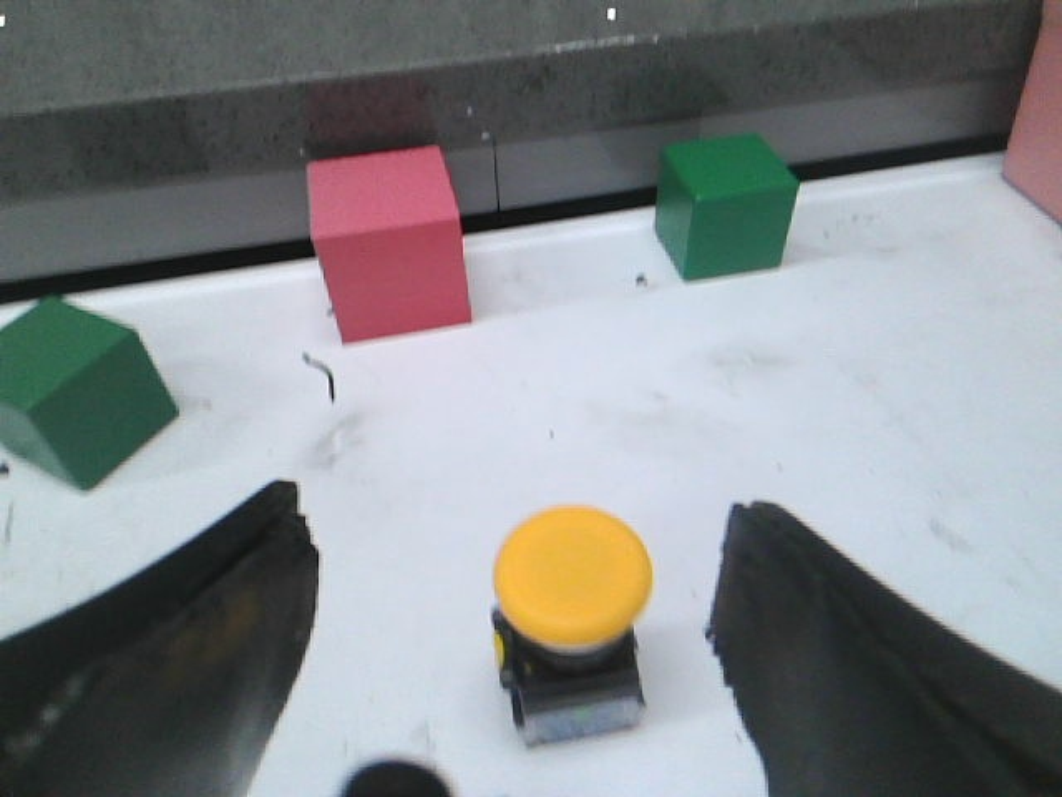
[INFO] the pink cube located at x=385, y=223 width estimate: 57 millimetres.
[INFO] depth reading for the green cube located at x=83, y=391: 290 millimetres.
